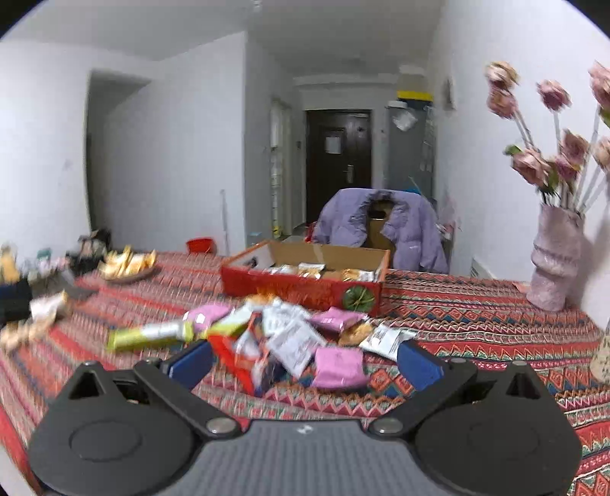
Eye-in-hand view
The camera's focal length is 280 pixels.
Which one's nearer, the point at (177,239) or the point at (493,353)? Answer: The point at (493,353).
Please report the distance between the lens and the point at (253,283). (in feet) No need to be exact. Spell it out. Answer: Two feet.
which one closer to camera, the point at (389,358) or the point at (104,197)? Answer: The point at (389,358).
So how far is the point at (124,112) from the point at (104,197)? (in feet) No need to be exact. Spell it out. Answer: Four feet.
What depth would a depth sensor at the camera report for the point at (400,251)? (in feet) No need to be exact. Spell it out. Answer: Four feet.
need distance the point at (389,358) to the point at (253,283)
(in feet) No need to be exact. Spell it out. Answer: One foot.
